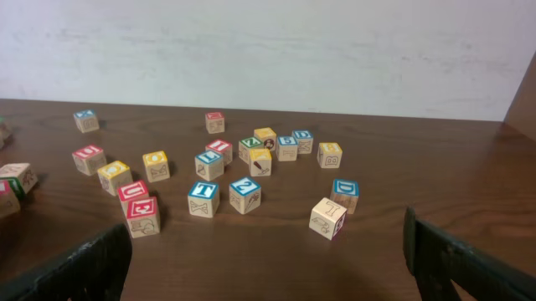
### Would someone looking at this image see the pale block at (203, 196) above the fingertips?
yes

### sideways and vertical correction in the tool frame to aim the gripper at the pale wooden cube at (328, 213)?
7.0 centimeters to the right, 12.1 centimeters down

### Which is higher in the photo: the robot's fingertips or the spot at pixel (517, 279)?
the robot's fingertips

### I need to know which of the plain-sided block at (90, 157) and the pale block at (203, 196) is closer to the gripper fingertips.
the pale block

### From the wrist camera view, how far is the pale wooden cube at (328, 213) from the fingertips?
22.5 centimeters

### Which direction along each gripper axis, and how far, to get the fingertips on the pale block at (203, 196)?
7.3 centimeters to the left, 11.0 centimeters down, 19.4 centimeters forward

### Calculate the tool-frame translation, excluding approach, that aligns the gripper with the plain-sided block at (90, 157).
24.7 centimeters to the left, 9.6 centimeters down

